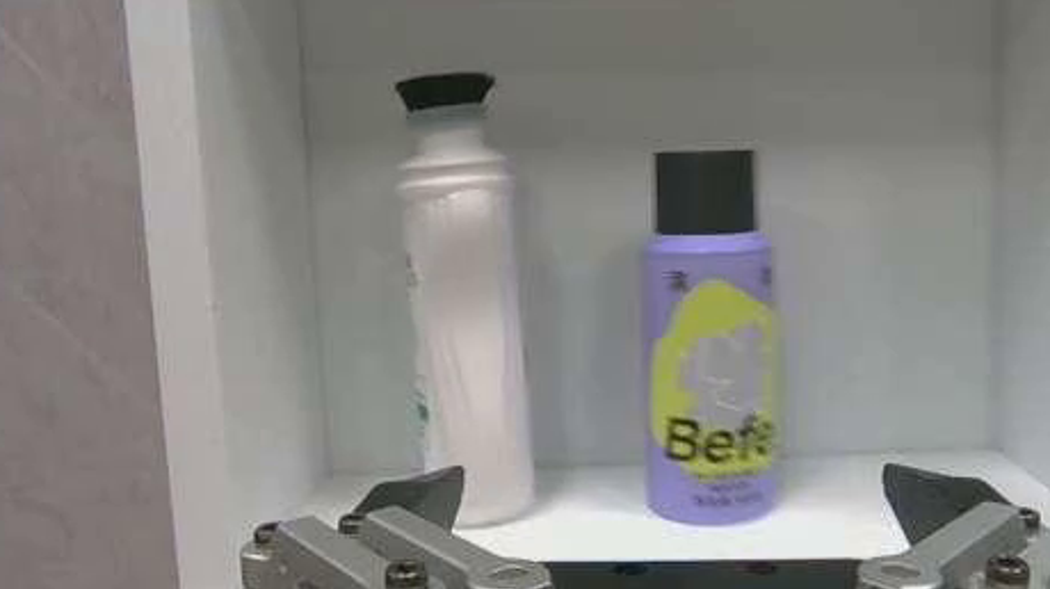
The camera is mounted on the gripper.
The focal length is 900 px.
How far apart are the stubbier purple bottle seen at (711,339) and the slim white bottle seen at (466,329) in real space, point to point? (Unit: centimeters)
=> 7.8 cm
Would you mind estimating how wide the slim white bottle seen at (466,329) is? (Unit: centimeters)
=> 3.5 cm
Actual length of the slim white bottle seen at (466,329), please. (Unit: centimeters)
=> 14.6 cm
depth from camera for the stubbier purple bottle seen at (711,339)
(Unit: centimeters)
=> 28.6 cm
